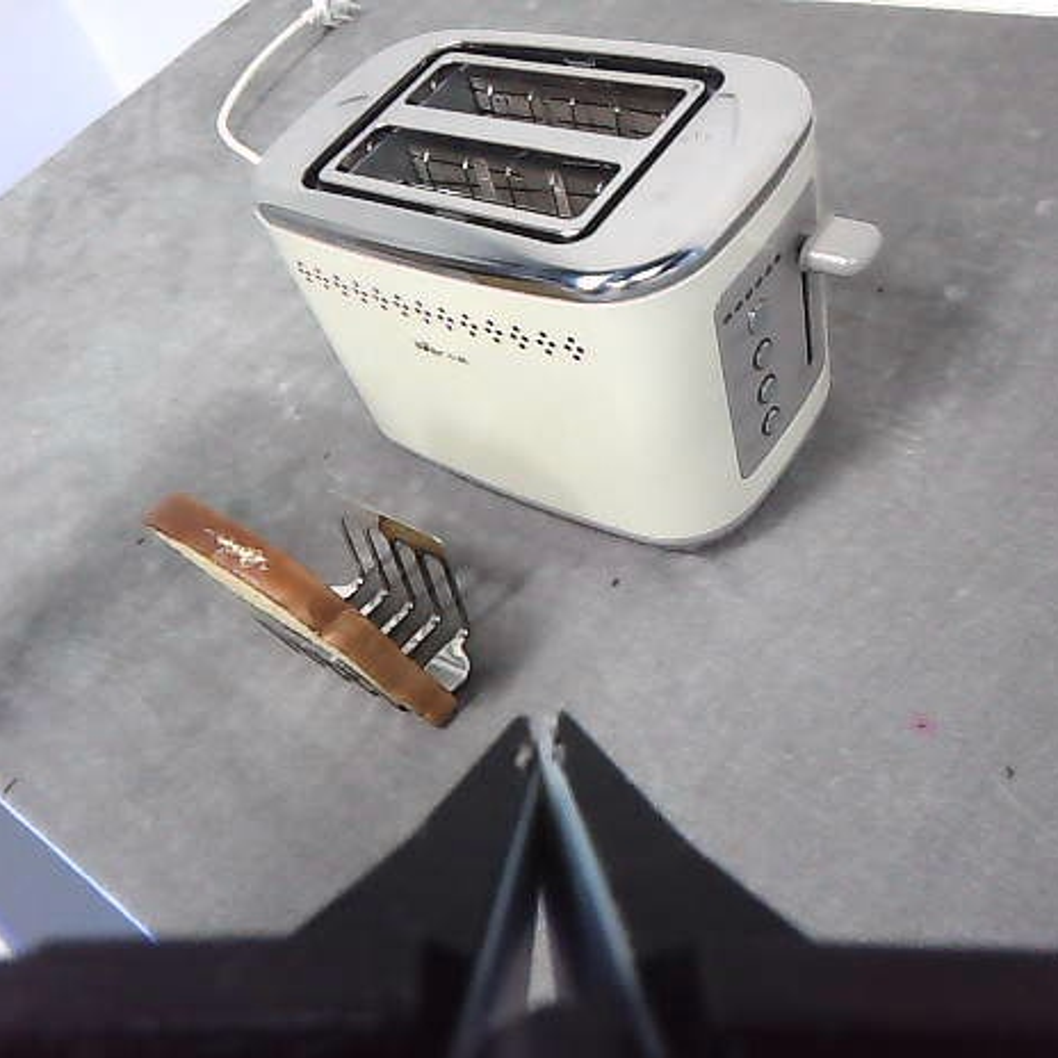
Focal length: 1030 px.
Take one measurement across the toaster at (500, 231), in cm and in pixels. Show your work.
True span ≈ 27.6 cm
Opposite edges: (267, 151), (826, 343)
Span in pixels = √((826 - 267)² + (343 - 151)²) = 591 px
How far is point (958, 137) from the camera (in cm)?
64.2
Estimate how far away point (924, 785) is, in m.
0.412
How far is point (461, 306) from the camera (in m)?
0.423
